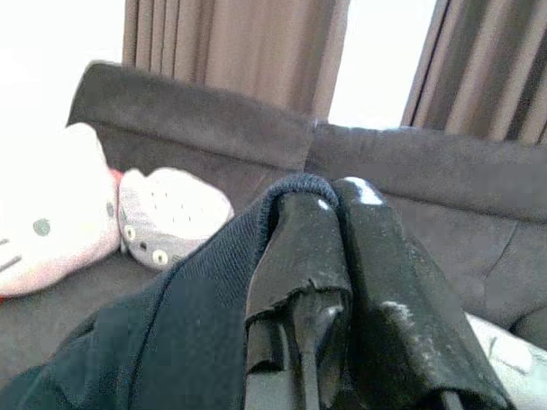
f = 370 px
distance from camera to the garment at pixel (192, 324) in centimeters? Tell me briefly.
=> 10.6 centimeters, roughly.
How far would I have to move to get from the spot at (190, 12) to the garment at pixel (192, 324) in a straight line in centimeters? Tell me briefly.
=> Approximately 151.3 centimeters.
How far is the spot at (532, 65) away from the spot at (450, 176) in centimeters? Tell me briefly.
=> About 50.1 centimeters.
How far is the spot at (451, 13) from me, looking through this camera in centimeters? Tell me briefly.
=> 113.9 centimeters from the camera.
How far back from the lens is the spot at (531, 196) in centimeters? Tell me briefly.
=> About 99.2 centimeters.
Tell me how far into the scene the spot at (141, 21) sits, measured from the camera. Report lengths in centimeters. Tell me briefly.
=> Somewhere near 142.1 centimeters.
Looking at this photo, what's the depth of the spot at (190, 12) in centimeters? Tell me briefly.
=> About 137.5 centimeters.
